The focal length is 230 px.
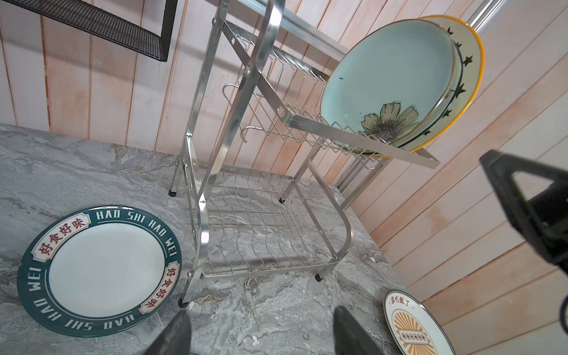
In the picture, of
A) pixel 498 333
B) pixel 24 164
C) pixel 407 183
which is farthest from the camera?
pixel 407 183

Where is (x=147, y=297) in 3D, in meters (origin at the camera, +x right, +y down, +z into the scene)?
(-0.201, 0.165, 0.316)

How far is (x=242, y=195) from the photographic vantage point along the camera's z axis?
0.596 metres

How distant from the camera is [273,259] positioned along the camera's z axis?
1.641 ft

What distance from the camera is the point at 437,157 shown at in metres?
0.738

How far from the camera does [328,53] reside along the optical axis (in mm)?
573

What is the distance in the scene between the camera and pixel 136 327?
0.962 ft

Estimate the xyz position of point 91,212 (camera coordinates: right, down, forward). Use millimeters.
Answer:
(-315, 53, 346)

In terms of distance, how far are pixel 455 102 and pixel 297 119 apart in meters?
0.256

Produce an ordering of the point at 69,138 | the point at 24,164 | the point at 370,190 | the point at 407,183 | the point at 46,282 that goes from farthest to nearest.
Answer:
the point at 370,190
the point at 407,183
the point at 69,138
the point at 24,164
the point at 46,282

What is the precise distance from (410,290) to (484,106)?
0.523 meters

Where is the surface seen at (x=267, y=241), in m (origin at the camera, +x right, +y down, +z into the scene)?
(-0.041, 0.139, 0.529)

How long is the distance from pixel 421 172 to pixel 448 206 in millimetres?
120

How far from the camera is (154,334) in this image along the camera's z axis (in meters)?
0.299

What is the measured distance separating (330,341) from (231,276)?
22.7 cm

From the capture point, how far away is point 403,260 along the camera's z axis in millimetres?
756

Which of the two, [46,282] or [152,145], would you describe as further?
[152,145]

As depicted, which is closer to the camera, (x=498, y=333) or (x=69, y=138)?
(x=69, y=138)

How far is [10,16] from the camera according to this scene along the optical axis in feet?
1.072

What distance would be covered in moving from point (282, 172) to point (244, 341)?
0.514m

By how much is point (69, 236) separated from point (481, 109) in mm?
956

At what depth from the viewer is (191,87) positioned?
510 mm
